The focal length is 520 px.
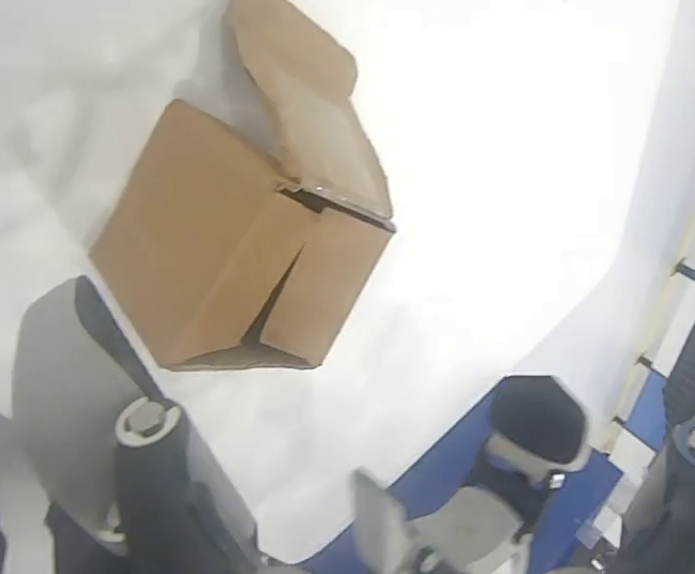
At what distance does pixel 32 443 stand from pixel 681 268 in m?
4.523

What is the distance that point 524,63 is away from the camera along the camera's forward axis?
0.353m

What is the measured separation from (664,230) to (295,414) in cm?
347.4

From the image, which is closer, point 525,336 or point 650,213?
point 525,336

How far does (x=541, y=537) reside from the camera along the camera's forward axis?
0.648 metres

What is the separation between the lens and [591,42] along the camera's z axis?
38.6 cm

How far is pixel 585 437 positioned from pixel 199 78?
0.811 feet

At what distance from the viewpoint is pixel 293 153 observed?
190 mm

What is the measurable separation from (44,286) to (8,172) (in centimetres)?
5.4

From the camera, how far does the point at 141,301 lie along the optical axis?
0.708ft

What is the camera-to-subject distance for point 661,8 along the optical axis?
420 mm

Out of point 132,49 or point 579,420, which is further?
point 579,420

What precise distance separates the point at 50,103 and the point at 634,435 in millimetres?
6285

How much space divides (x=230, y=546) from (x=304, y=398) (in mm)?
343

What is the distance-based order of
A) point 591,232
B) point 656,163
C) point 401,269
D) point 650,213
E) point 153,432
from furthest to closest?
1. point 650,213
2. point 656,163
3. point 591,232
4. point 401,269
5. point 153,432

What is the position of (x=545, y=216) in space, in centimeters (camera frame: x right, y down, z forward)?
(20.2, -7.2, 50.3)

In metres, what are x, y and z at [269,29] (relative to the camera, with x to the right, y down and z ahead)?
(-0.032, -0.107, 0.218)

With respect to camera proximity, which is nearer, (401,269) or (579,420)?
(579,420)

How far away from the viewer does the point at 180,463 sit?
8.3 cm

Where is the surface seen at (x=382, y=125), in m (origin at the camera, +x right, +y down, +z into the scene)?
(0.021, -0.096, 0.307)

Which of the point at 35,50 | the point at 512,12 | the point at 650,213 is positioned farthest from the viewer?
the point at 650,213

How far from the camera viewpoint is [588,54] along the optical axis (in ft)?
1.293

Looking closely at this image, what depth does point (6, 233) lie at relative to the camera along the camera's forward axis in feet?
0.725
